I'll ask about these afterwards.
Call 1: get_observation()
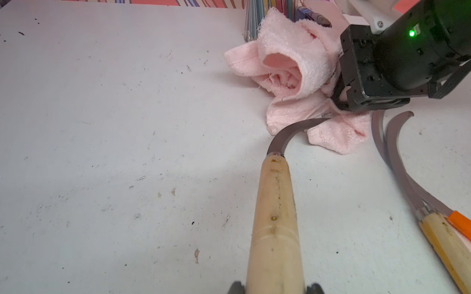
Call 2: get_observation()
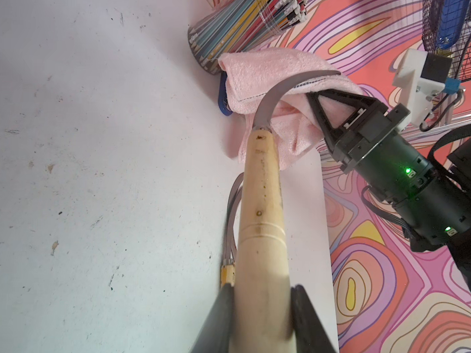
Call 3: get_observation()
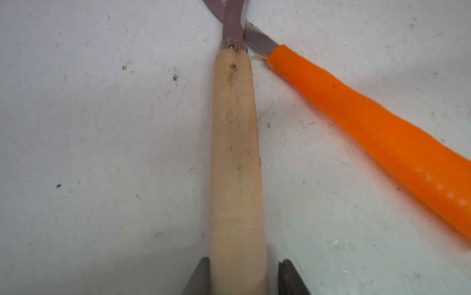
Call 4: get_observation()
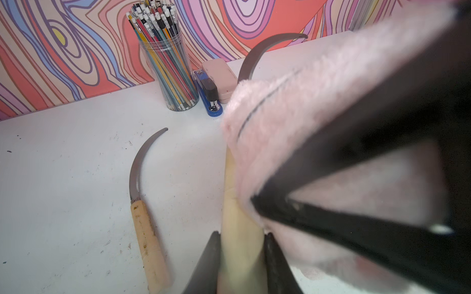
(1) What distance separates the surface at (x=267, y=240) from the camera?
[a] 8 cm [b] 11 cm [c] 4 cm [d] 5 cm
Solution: a
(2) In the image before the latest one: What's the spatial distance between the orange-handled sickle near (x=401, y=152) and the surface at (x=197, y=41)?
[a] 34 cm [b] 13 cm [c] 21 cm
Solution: b
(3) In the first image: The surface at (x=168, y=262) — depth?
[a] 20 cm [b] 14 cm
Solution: a
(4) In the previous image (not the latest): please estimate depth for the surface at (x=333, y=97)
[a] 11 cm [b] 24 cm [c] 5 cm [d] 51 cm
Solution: a
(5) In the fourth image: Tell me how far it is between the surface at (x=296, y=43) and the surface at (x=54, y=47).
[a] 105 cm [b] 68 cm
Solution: b
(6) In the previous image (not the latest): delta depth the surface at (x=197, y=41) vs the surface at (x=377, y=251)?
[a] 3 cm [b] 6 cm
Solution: a
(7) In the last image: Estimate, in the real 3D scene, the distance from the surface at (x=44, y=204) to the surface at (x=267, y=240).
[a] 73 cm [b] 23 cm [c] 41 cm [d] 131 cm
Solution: c
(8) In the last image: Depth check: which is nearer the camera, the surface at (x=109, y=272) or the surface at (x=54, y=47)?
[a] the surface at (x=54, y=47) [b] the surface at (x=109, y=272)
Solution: b
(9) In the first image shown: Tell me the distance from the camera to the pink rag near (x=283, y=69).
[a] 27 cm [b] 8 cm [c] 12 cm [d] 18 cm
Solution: a
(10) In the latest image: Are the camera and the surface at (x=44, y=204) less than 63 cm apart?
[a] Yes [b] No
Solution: a
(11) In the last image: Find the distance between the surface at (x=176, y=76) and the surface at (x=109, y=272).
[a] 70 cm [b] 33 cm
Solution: b
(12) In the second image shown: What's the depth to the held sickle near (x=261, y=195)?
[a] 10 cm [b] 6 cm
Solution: a
